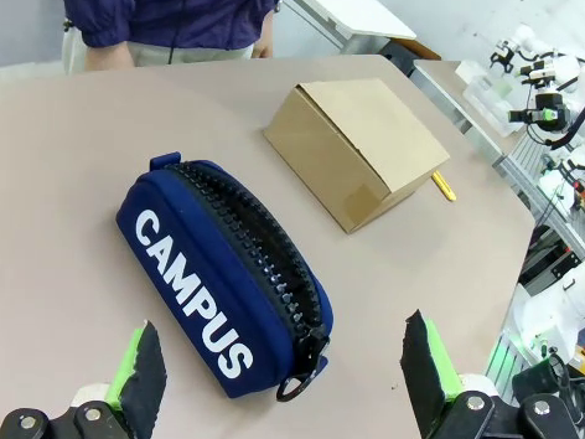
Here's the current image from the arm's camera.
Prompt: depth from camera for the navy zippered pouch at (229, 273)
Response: 32 cm

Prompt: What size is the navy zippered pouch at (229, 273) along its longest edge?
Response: 22 cm

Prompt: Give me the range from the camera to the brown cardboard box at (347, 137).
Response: 53 cm

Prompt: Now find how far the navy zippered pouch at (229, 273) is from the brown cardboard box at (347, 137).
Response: 28 cm

